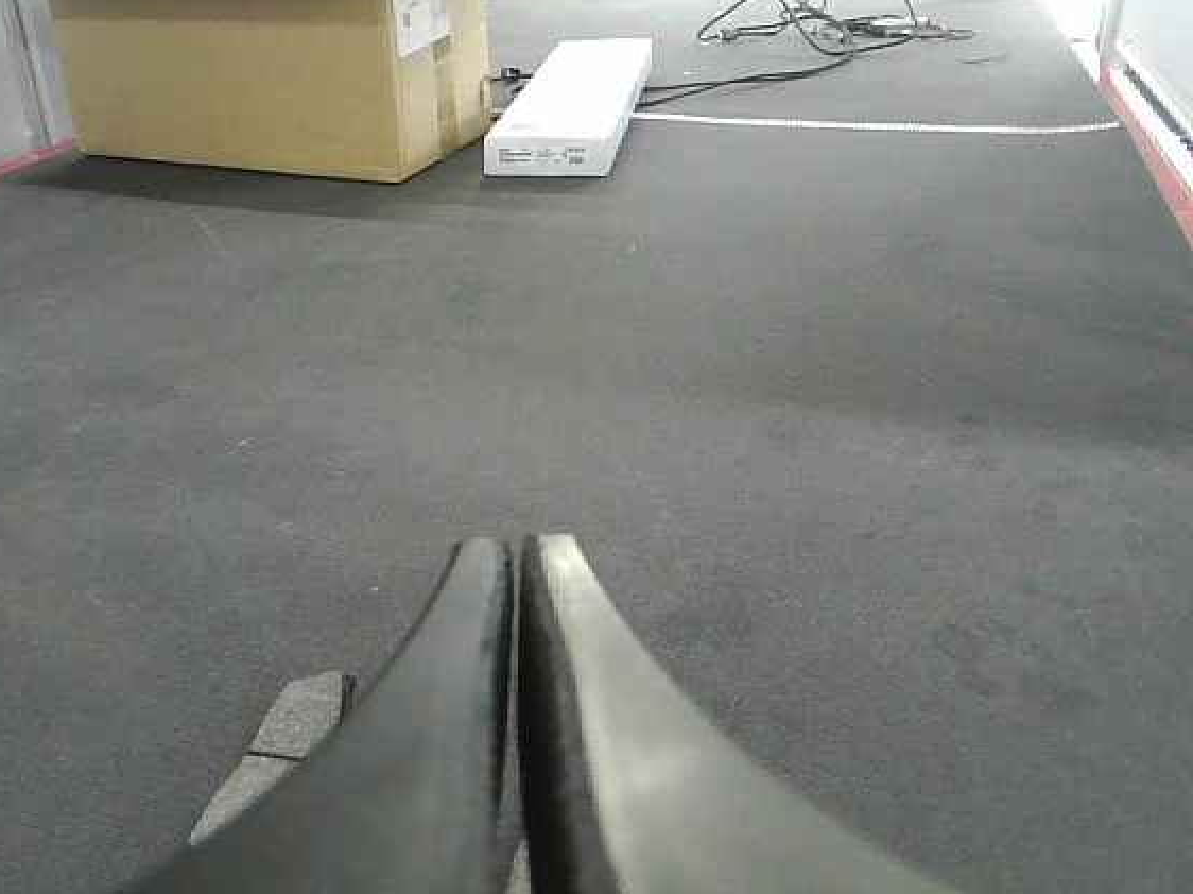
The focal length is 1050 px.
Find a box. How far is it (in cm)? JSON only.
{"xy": [327, 62], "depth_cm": 111.9}
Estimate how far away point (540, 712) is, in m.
0.10
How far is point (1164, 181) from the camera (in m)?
1.03
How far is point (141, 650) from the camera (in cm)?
49.5
